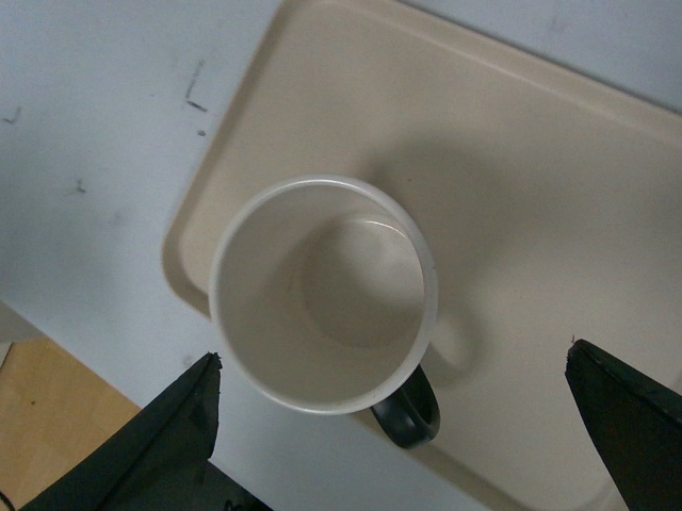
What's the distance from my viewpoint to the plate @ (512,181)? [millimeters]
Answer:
230 millimetres.
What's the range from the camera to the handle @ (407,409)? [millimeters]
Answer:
184 millimetres.
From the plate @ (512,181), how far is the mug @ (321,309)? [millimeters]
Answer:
130 millimetres.
